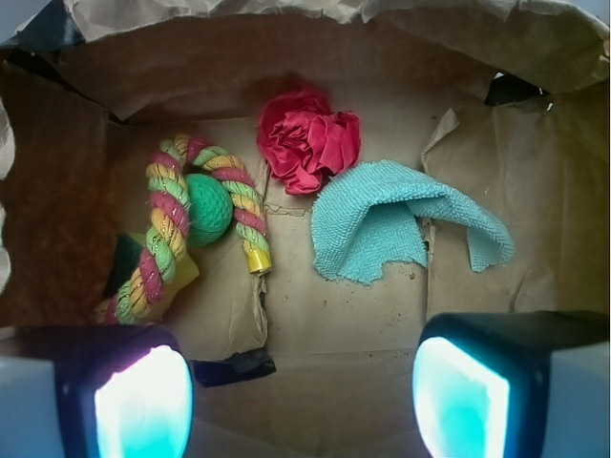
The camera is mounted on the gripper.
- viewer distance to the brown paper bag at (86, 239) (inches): 6.6
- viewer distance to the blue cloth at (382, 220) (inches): 7.9
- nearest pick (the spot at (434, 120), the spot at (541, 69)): spot at (541, 69)
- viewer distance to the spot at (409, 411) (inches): 7.5
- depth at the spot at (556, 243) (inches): 6.9
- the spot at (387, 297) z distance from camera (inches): 8.0
